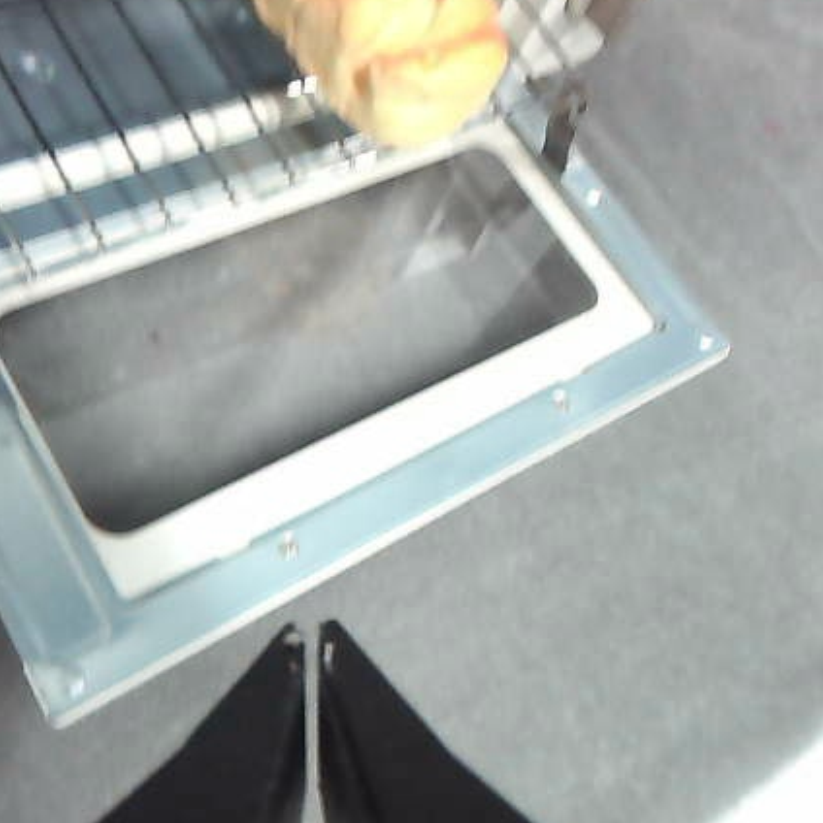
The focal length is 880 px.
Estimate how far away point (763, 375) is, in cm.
41.9
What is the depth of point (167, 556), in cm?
27.2
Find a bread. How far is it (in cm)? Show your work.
Pixel: (404, 47)
Opposite edges: (296, 58), (505, 58)
Size in pixels = 505 − 296 = 209 px
Real size ≈ 7.0 cm
Distance from the camera = focal length × real size ÷ size in pixels = 880 × 7.0 ÷ 209 = 29.5 cm
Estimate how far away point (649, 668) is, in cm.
34.1
